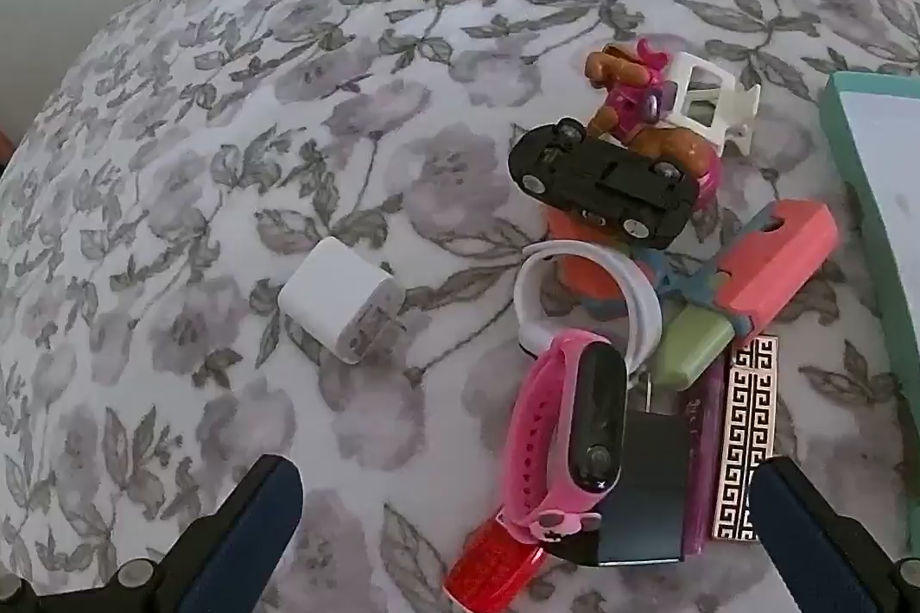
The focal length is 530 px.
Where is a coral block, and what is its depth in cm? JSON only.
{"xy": [773, 253], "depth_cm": 18.5}
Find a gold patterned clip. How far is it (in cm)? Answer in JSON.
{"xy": [743, 442], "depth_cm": 17.7}
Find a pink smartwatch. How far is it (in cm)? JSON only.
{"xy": [577, 431], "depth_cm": 14.1}
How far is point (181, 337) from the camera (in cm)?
25.7
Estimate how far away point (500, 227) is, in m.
0.25
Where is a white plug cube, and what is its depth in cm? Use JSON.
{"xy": [343, 298], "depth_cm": 21.7}
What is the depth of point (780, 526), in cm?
8.8
